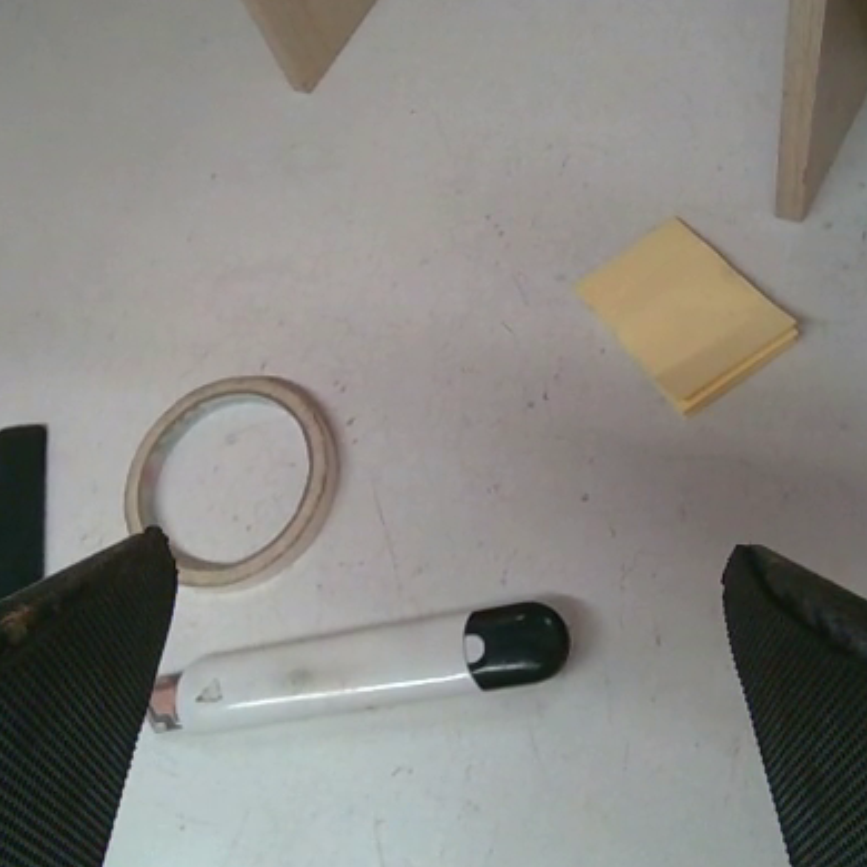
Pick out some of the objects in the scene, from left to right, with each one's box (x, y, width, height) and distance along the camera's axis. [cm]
- roll of tape: [124, 376, 214, 211]; 37.3 cm
- white tube with black cap: [149, 602, 422, 132]; 29.2 cm
- yellow sticky note pad: [578, 218, 220, 195]; 33.2 cm

